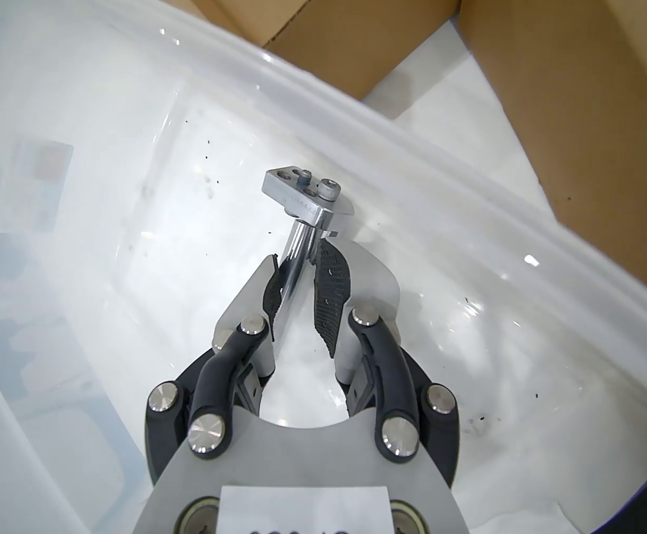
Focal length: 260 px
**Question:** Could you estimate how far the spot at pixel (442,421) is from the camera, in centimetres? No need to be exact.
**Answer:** It's 7 centimetres away.

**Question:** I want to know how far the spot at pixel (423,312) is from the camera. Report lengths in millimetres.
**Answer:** Maybe 124 millimetres.

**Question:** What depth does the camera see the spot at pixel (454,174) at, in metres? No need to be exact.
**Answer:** That's 0.11 metres.

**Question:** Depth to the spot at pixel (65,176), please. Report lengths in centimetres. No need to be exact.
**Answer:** 22 centimetres or so.

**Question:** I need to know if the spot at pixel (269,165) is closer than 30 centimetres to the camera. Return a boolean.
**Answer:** true

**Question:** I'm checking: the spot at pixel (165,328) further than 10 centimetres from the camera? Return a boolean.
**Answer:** true

